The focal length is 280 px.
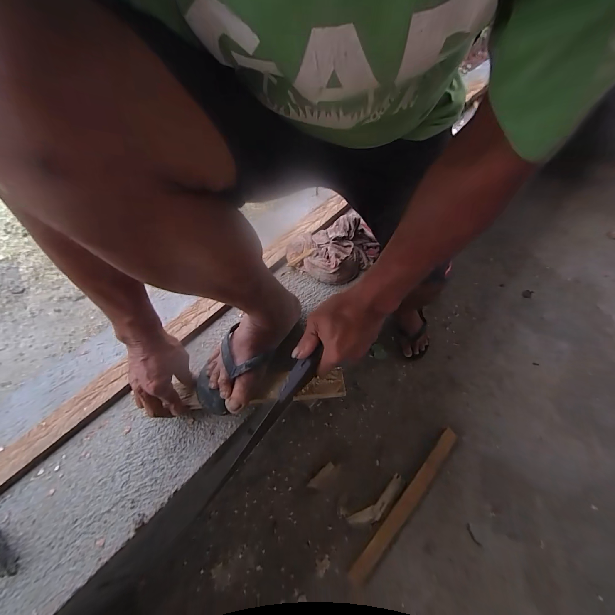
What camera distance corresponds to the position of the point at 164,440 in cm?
43.5

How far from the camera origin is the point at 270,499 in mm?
779

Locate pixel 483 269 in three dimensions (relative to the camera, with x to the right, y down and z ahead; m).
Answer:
(0.773, -0.168, 1.236)

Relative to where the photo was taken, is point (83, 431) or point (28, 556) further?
point (83, 431)

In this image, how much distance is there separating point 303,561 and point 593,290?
4.646 ft

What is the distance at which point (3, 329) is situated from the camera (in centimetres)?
131.5

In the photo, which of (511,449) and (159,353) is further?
(511,449)

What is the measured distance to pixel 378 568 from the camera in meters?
0.687

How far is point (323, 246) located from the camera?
2.001ft

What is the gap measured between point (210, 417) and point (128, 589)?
0.632m

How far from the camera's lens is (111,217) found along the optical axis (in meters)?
0.184

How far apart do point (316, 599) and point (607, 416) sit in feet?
3.287

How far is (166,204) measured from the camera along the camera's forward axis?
0.197 m

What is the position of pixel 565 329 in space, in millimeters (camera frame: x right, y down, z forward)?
(965, 83, 1056)

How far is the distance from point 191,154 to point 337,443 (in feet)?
2.803

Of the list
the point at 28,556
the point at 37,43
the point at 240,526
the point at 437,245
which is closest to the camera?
the point at 37,43

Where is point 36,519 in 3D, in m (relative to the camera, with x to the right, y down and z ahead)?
(-0.368, 0.288, 0.383)

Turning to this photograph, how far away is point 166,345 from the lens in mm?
393

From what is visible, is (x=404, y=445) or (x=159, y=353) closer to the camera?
(x=159, y=353)

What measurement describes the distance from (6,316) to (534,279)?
238.9cm

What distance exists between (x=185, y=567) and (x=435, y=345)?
0.979 m

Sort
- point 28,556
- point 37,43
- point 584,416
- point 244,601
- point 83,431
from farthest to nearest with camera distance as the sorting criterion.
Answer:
point 584,416 → point 244,601 → point 83,431 → point 28,556 → point 37,43

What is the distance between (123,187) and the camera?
175mm
